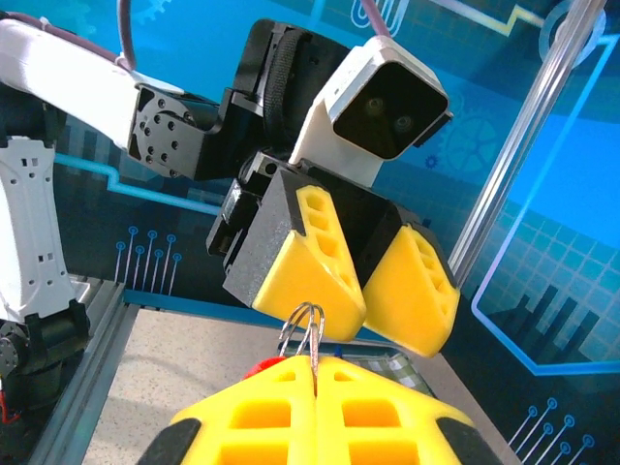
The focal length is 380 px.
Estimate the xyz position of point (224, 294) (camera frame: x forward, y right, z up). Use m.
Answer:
(0.842, -0.193, -0.128)

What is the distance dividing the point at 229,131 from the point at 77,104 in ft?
0.500

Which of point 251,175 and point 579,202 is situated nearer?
point 251,175

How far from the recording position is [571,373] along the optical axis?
2.080 feet

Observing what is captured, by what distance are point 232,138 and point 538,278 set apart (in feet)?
2.283

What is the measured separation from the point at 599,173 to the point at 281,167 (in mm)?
723

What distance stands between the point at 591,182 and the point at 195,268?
778 mm

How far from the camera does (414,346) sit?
16.1 centimetres

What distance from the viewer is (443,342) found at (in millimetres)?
153

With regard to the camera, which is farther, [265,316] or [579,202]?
[265,316]

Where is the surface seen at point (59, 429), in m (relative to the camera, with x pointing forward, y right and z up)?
(0.468, -0.314, -0.241)

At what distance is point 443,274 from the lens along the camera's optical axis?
0.177 meters

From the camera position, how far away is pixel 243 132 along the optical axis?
10.87 inches

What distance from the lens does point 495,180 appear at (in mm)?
848

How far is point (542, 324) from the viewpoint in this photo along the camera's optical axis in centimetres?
70.1

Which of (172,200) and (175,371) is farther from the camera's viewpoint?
(172,200)

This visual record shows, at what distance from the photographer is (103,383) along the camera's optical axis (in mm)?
554
